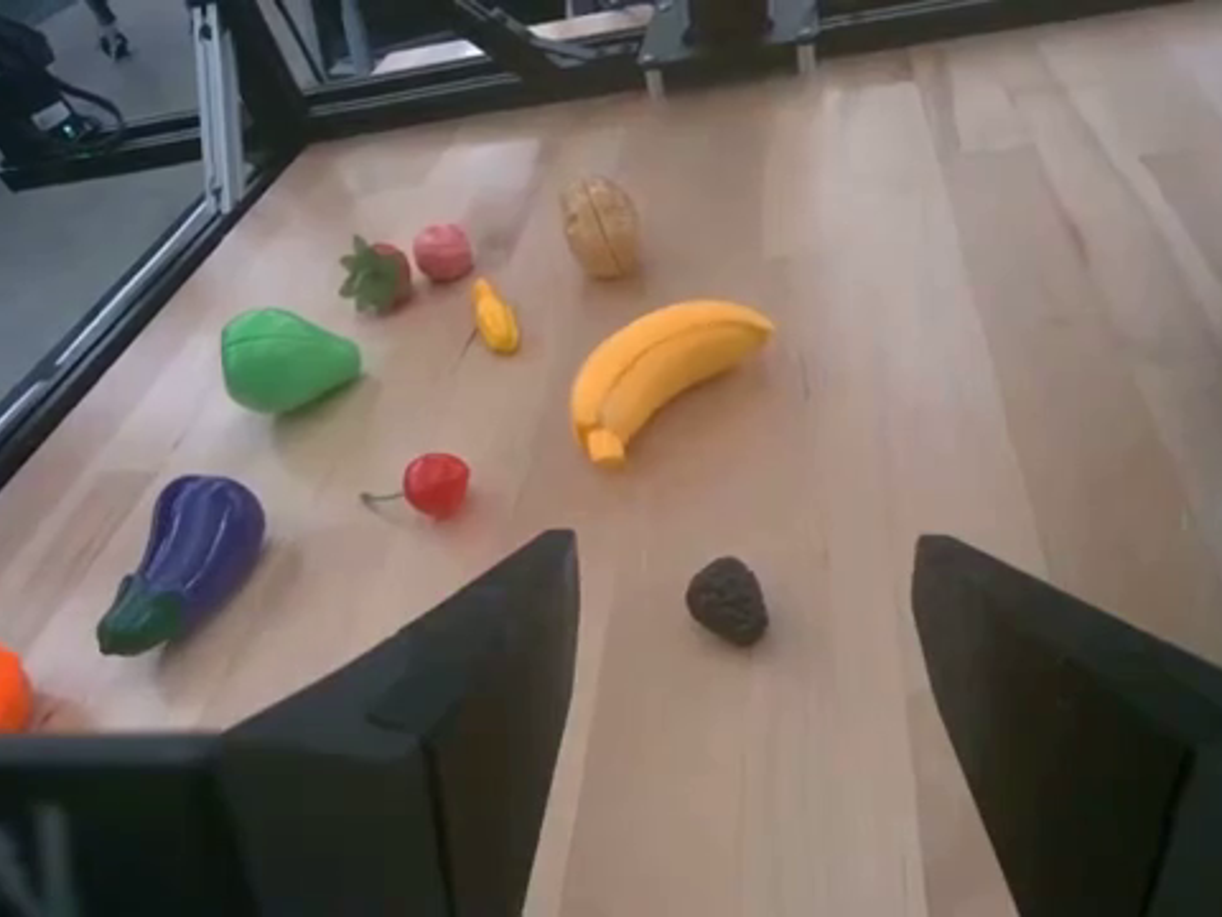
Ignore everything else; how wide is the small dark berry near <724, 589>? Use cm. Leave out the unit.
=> 2.7
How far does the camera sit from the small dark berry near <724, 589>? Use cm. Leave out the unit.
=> 25.8
